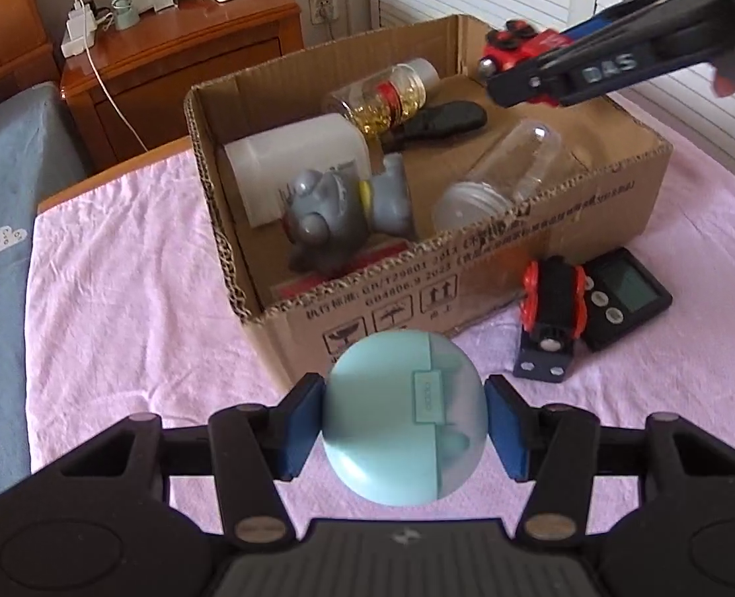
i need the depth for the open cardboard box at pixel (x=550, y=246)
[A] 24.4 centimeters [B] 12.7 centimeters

[A]

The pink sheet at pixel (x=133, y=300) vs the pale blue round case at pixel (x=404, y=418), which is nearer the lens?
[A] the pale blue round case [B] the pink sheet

[A]

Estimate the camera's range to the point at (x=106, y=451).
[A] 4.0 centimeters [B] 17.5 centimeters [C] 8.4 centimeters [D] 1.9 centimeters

[C]

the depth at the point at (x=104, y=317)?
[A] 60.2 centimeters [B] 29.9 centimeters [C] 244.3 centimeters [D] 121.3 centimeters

[B]

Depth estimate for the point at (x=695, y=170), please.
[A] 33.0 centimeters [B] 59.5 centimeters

[A]

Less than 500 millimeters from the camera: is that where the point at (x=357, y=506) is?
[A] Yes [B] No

[A]

